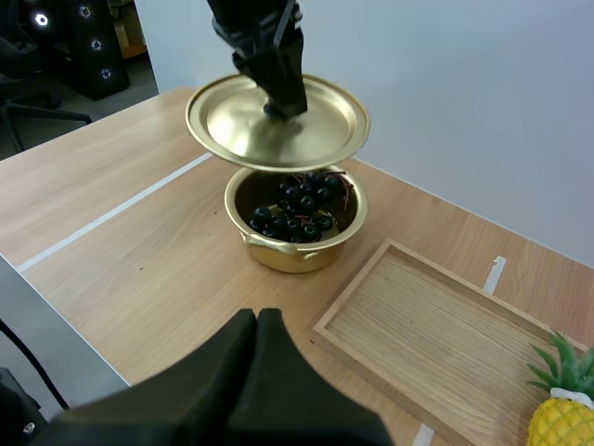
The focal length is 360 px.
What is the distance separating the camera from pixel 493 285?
433 millimetres

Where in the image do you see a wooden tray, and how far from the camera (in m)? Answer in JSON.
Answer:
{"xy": [436, 334], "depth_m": 0.375}

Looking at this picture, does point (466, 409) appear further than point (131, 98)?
No

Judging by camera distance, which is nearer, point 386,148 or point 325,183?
point 325,183

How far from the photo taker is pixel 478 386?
0.339 metres

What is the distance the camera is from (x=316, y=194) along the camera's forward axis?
44.6 centimetres

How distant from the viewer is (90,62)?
1999mm

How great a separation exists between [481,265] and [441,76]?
9.53 inches

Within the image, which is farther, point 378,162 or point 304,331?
point 378,162

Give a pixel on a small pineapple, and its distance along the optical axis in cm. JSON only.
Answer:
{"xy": [561, 413], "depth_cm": 27.9}

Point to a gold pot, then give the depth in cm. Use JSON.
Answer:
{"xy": [294, 250], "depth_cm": 35.3}

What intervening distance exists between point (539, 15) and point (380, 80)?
189 mm

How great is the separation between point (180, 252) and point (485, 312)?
1.185 ft

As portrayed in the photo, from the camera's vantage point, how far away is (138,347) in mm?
355

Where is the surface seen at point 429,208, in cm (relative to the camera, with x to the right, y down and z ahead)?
(18.9, -2.6, 52.4)

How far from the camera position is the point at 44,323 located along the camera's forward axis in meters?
1.191

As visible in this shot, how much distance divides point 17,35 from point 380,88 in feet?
6.401

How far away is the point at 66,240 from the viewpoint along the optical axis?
0.444m

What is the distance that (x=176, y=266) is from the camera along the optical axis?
0.427 m

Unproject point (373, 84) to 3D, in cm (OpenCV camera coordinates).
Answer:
(10.4, -20.1, 50.4)
